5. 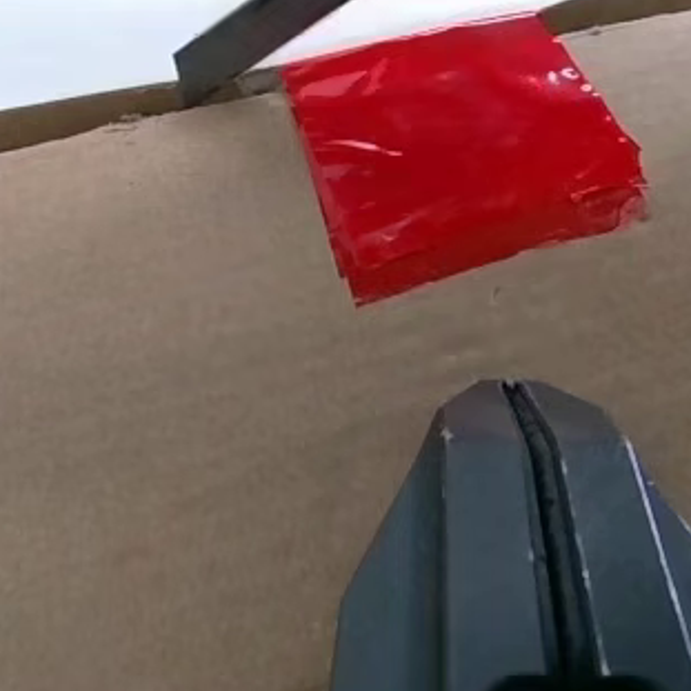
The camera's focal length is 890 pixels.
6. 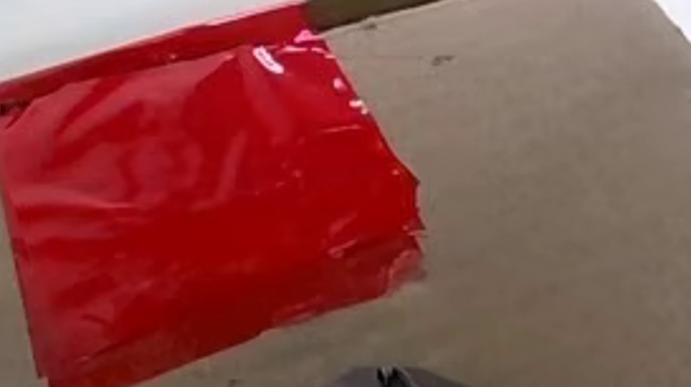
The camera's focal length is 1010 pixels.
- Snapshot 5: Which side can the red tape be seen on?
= right
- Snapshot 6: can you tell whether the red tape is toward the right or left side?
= left
